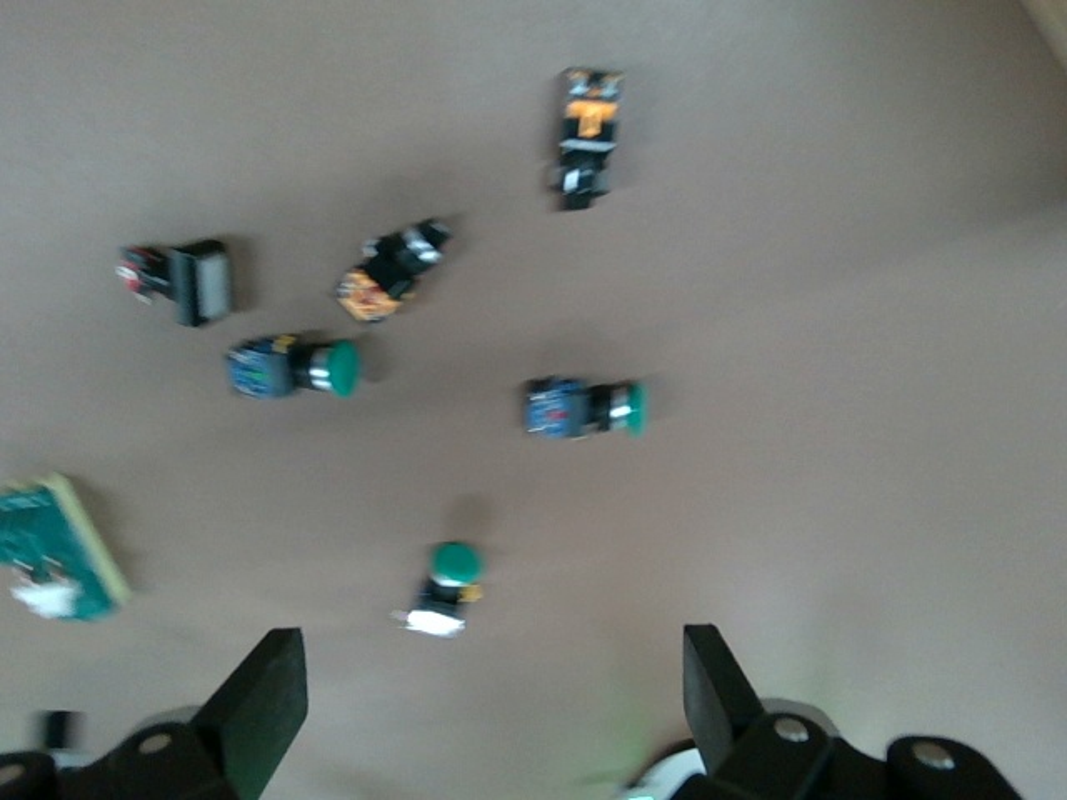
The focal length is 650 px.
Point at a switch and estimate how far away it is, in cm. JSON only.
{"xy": [59, 569], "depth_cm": 48.8}
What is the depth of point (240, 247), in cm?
41.5
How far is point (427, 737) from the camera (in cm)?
62.5
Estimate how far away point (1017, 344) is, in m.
0.443
